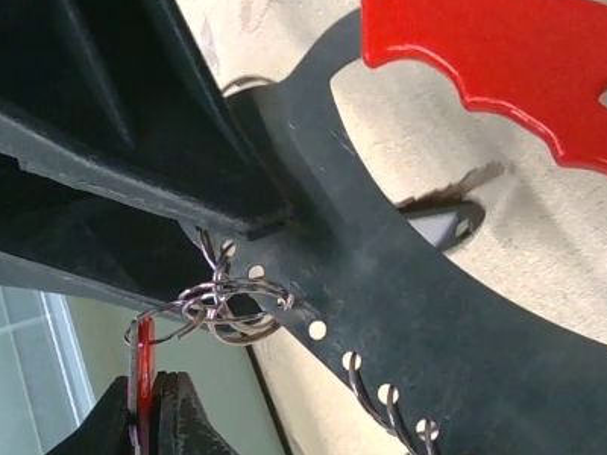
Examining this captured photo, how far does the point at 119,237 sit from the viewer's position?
0.17 m

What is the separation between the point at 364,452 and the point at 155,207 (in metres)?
0.21

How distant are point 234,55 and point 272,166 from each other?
204 millimetres

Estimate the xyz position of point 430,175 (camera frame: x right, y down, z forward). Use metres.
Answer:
(0.039, -0.016, 0.220)

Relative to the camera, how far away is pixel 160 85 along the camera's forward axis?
5.88 inches

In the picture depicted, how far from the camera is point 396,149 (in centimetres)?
23.2

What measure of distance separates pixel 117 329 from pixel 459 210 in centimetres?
24.1

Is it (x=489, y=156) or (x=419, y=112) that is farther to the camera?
(x=419, y=112)

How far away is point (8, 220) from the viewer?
0.561ft

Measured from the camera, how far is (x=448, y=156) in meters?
0.21

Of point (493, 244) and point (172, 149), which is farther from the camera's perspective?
point (493, 244)

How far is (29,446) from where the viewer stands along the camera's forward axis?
34.5cm

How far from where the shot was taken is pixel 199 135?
0.469 ft

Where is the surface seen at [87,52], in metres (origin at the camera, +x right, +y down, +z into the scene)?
(-0.050, -0.040, 0.147)

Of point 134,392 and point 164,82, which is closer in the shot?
point 134,392

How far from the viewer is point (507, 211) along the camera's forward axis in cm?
19.2

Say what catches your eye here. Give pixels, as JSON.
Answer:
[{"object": "keyring", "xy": [510, 410]}]

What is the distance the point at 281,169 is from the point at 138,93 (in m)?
0.04
